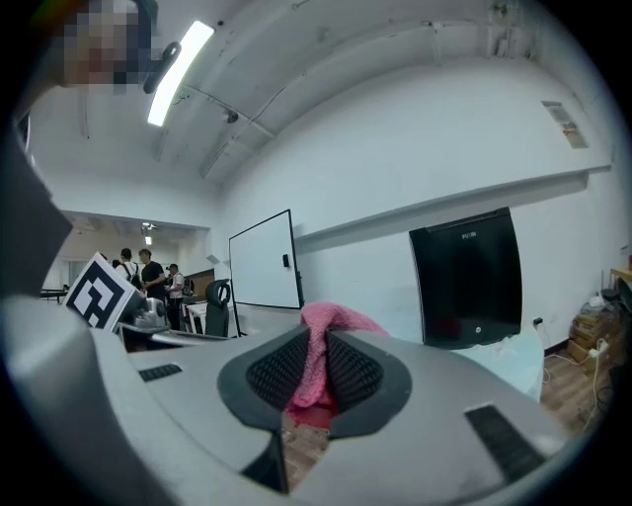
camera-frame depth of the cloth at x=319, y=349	0.10 metres
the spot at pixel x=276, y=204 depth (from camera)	1.61 metres
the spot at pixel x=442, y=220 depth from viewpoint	0.87 metres
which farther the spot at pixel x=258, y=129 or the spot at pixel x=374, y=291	the spot at pixel x=258, y=129
